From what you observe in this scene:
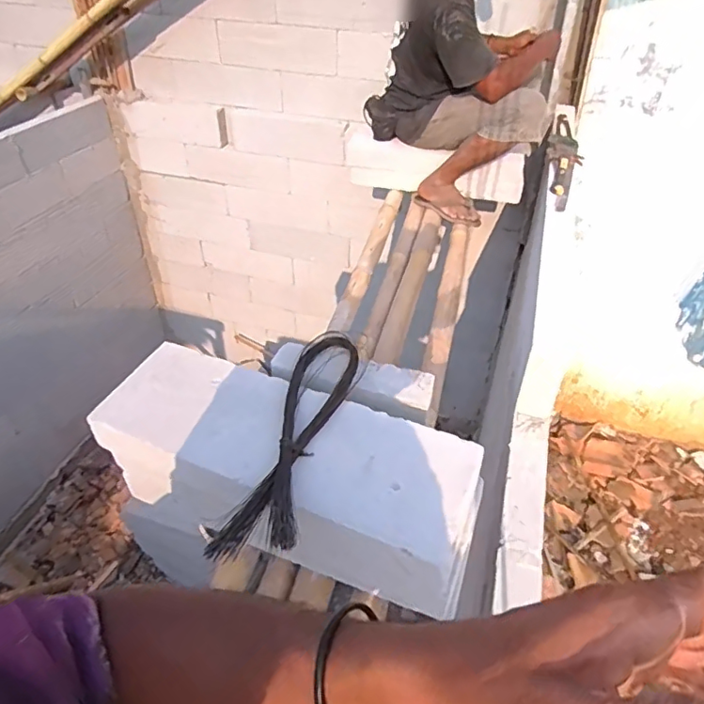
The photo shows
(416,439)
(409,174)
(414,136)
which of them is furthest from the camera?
(409,174)

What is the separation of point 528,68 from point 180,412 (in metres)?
1.427

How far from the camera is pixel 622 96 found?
2399 millimetres

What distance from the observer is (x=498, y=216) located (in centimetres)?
273.0

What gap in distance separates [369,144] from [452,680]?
2.111 m

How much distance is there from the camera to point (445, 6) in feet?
4.706

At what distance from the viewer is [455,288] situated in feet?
5.126

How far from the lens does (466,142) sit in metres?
1.744

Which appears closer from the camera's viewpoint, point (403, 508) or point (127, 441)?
point (403, 508)

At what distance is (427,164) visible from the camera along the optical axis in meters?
2.102

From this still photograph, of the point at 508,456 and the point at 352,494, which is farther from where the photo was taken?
the point at 508,456

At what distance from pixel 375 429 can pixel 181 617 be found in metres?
0.537

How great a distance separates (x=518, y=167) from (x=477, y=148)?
0.295m

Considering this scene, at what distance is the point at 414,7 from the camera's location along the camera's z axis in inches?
63.01

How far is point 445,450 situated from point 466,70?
50.03 inches

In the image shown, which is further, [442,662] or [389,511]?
[389,511]

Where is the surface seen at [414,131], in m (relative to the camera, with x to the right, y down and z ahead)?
(0.217, -0.763, 1.803)

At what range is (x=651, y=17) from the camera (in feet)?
7.115

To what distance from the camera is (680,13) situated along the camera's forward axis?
2.134 m

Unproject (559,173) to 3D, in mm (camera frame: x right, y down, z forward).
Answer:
(657, -567, 1674)

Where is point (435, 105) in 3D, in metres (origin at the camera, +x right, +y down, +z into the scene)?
(0.279, -0.822, 1.735)

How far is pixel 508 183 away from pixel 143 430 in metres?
1.582

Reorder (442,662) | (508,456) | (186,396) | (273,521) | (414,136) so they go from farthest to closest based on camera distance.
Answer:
(414,136) > (508,456) > (186,396) > (273,521) > (442,662)
